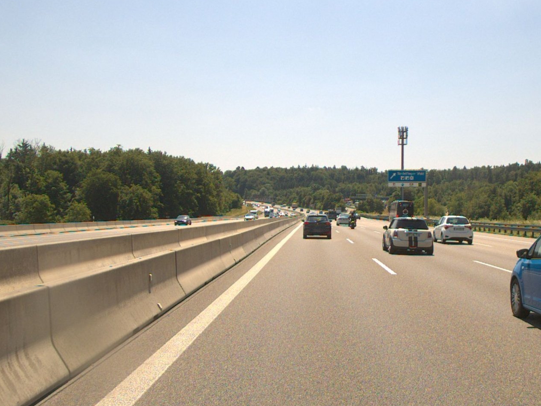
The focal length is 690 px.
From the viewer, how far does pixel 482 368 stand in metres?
6.84

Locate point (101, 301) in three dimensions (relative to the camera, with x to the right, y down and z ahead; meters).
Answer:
(-1.86, 1.04, 7.83)

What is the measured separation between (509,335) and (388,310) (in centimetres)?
257

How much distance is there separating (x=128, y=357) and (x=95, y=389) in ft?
4.11

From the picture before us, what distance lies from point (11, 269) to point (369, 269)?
419 inches

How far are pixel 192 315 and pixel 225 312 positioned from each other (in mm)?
665

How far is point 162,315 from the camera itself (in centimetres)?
1021

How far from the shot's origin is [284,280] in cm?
1606

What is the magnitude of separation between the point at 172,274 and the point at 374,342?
4661 millimetres

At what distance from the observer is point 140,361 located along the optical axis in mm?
7279

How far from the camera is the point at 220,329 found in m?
9.28

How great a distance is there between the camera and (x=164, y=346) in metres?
8.06

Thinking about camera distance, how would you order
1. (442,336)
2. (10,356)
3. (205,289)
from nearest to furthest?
(10,356)
(442,336)
(205,289)

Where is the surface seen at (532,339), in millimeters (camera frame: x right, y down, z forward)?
(3275, 1626, 8431)

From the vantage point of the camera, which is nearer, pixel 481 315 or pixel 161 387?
pixel 161 387

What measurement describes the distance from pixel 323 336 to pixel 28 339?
3.86 metres

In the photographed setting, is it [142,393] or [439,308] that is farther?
[439,308]

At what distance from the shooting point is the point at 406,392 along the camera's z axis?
593 cm

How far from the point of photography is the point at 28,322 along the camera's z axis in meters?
5.88

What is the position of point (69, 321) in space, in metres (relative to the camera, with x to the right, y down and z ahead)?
(-1.92, 1.08, 6.81)

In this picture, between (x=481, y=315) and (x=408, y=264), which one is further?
(x=408, y=264)

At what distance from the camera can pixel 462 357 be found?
7.35m

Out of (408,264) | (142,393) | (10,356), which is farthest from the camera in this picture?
(408,264)
